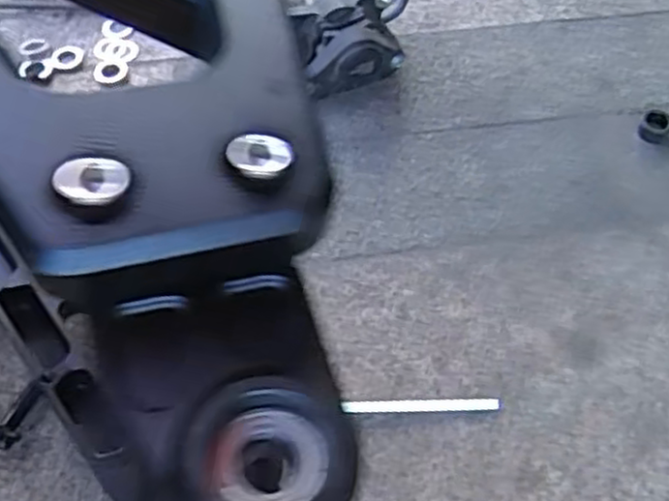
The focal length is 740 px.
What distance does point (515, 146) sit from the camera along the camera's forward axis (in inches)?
21.15

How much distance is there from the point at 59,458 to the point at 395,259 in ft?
0.772

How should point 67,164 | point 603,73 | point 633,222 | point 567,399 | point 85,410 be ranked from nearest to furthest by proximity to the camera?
point 67,164 → point 85,410 → point 567,399 → point 633,222 → point 603,73

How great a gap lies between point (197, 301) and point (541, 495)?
11.36 inches

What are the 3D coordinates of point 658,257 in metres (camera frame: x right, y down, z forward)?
(0.216, 0.005, 0.485)

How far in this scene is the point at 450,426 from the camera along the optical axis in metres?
0.429

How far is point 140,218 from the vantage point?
0.175 m

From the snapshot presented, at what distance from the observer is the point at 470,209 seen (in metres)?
0.511

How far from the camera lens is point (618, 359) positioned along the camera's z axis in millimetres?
448

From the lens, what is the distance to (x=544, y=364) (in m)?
0.449

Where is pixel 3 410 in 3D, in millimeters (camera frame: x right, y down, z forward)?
(-195, 94, 445)

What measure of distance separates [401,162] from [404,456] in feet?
0.696

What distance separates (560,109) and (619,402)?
0.753 ft

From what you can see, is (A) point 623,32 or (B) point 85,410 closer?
(B) point 85,410

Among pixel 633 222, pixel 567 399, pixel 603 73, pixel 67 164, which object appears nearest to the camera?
pixel 67 164

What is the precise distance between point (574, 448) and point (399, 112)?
0.889 ft

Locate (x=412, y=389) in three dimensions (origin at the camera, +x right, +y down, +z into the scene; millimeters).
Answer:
(47, 83, 443)

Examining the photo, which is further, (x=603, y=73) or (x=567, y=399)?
(x=603, y=73)

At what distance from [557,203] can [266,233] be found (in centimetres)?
37.4

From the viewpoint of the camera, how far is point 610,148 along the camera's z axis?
0.530m

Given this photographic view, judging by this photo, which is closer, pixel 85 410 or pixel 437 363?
pixel 85 410

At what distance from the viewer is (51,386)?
38.6 cm

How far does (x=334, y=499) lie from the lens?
0.170 meters
